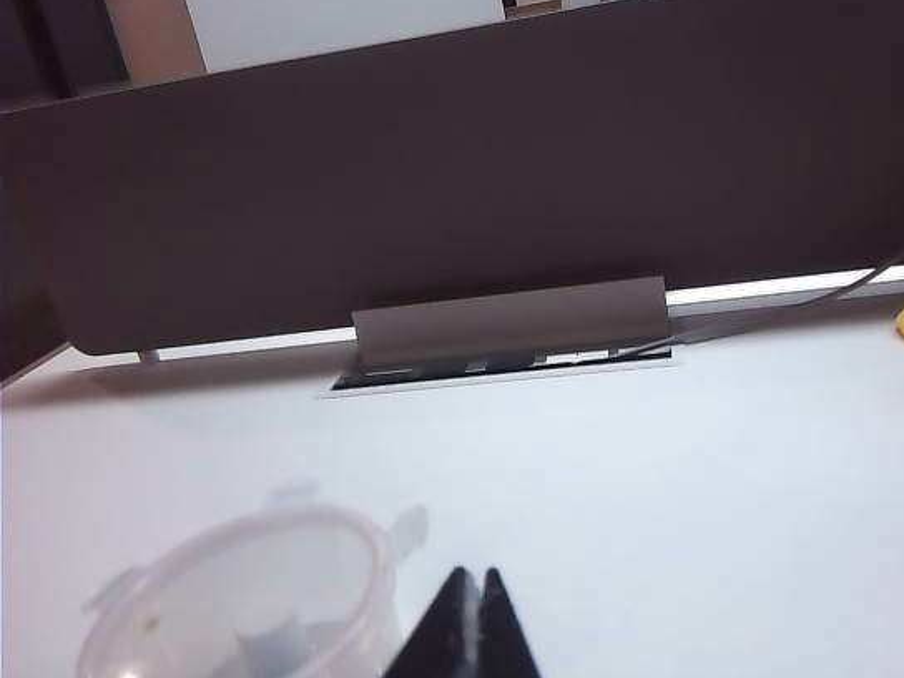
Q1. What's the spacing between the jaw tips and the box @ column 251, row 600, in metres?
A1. 0.411

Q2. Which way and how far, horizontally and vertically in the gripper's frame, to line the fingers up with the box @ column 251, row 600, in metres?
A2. left 0.165, down 0.310

